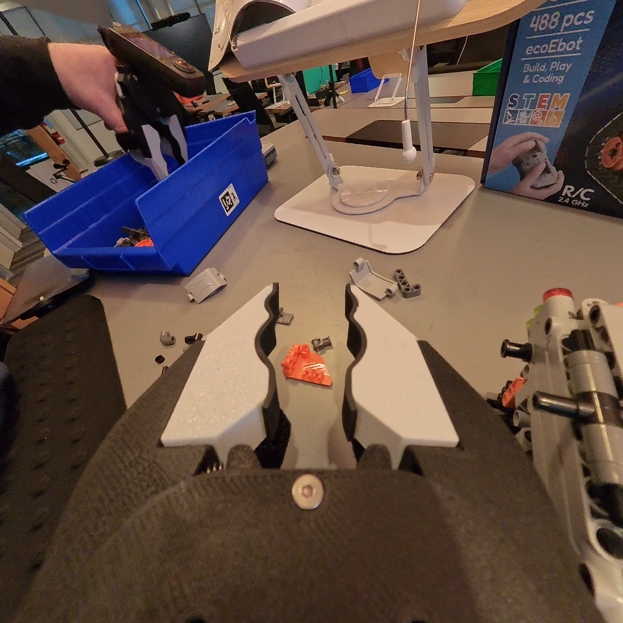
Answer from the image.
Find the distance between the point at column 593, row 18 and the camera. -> 176 mm.
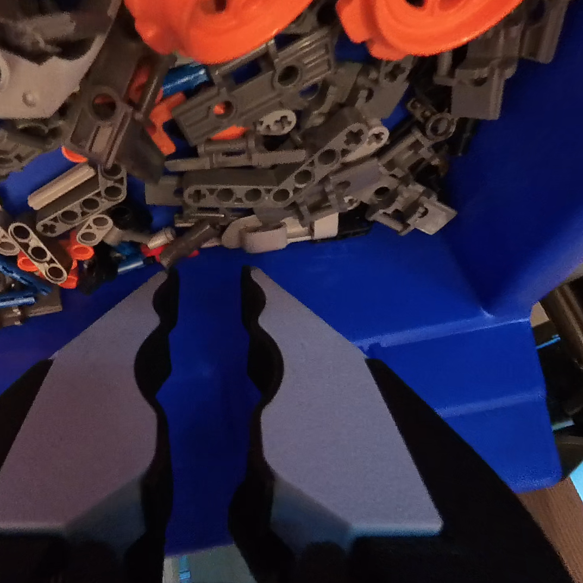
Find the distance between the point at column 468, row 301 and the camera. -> 162 mm.
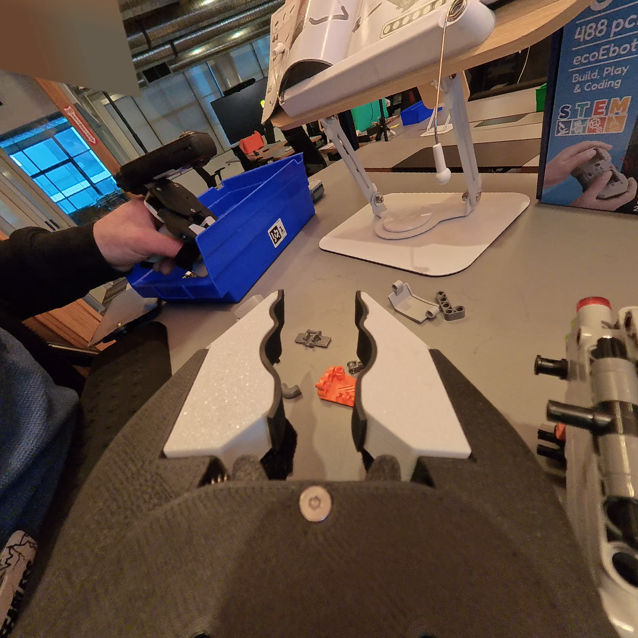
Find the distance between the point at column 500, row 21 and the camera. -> 160 mm.
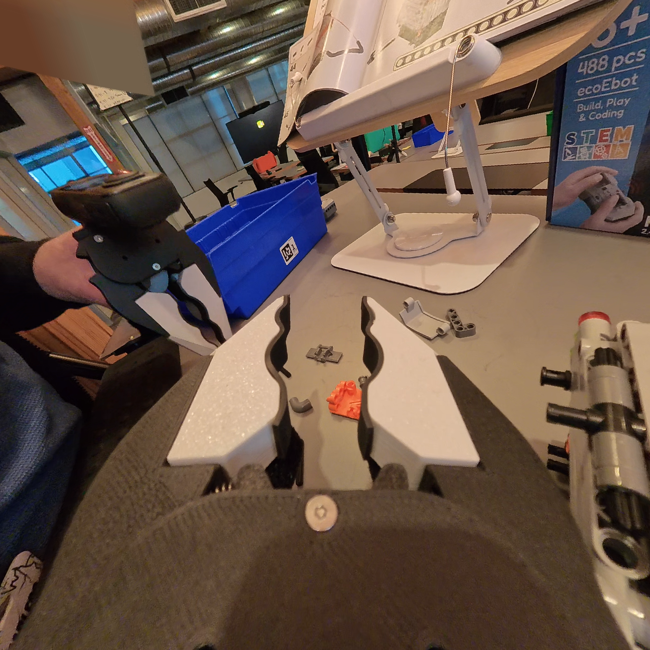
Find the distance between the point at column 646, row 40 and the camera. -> 178 mm.
